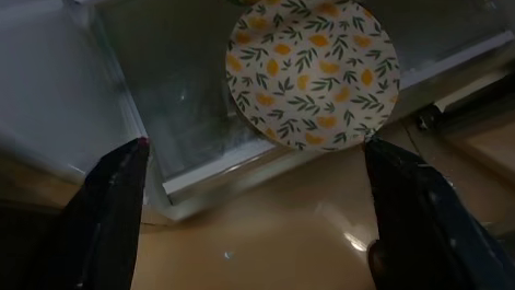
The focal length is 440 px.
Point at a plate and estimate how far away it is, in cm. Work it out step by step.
Pixel: (313, 69)
Endpoints: (225, 70), (399, 70)
Span in the image = 399 - 225 = 174 px
Actual span ≈ 13.4 cm
Depth = focal length × actual span / span in the image = 440 × 13.4 / 174 = 33.9 cm
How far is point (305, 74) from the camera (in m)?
0.333
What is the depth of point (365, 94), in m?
0.333
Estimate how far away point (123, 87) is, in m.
0.329
